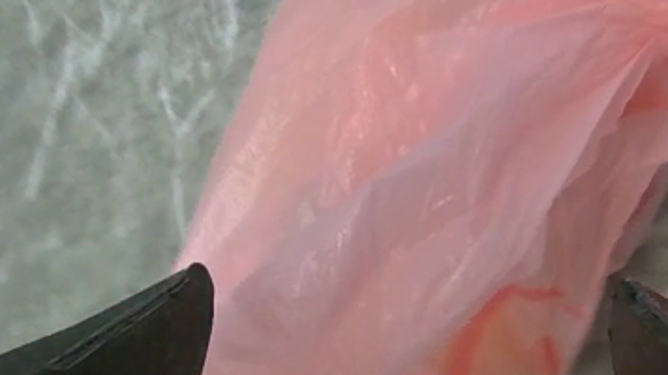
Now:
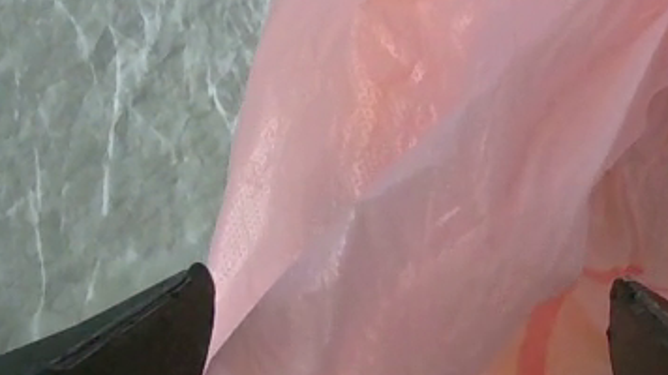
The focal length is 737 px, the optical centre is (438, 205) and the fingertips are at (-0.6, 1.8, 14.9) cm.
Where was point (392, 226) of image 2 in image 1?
[395, 204]
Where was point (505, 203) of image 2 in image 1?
[486, 200]
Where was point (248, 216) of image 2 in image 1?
[234, 198]
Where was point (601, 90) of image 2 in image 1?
[566, 127]
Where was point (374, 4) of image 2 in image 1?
[383, 31]
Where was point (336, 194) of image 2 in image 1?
[327, 183]
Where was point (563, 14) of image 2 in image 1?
[541, 63]
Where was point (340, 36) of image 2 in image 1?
[348, 52]
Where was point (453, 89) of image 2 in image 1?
[442, 109]
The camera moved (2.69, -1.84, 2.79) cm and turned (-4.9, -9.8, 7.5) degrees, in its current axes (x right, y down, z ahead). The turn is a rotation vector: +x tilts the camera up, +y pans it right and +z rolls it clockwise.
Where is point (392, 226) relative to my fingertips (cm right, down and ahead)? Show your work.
Same point in image 1: (395, 204)
Lens distortion: small
With the camera's turn undone = (395, 204) rotated by (4.9, 9.8, -7.5) degrees = (517, 138)
Parallax in x = 517 - 392 = 125 px
Pixels from centre = 517 - 438 = 79 px
Depth = (focal length * move right - pixels from centre * move ahead) / parallax = (737 * 2.69 - 79 * 2.79) / 125 = (1982.53 - 220.41) / 125 = 1762.12 / 125 = 14.1 cm
Right of the camera = (x - centre x) * depth / focal length = (392 - 438) * 14.1 / 737 = -0.9 cm
Down from the camera = (y - centre y) * depth / focal length = (226 - 205) * 14.1 / 737 = 0.4 cm
From the fingertips = (right, down, depth) - fingertips = (-0.9, 0.4, 14.1) - (-0.6, 1.8, 14.9) = (-0.3, -1.4, -0.8) cm
Would closing now pinch that exact spot? maybe
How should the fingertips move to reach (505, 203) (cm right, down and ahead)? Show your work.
Same point in image 1: (486, 200)
Lens distortion: small
With the camera's turn undone = (486, 200) rotated by (4.9, 9.8, -7.5) degrees = (610, 121)
Parallax in x = 610 - 505 = 105 px
Pixels from centre = 610 - 438 = 172 px
Depth = (focal length * move right - pixels from centre * move ahead) / parallax = (737 * 2.69 - 172 * 2.79) / 105 = (1982.53 - 479.88) / 105 = 1502.65 / 105 = 14.3 cm
Right of the camera = (x - centre x) * depth / focal length = (505 - 438) * 14.3 / 737 = 1.3 cm
Down from the camera = (y - centre y) * depth / focal length = (203 - 205) * 14.3 / 737 = 0.0 cm
From the fingertips = (right, down, depth) - fingertips = (1.3, 0.0, 14.3) - (-0.6, 1.8, 14.9) = (1.9, -1.8, -0.6) cm
Would closing now pinch that exact spot? maybe
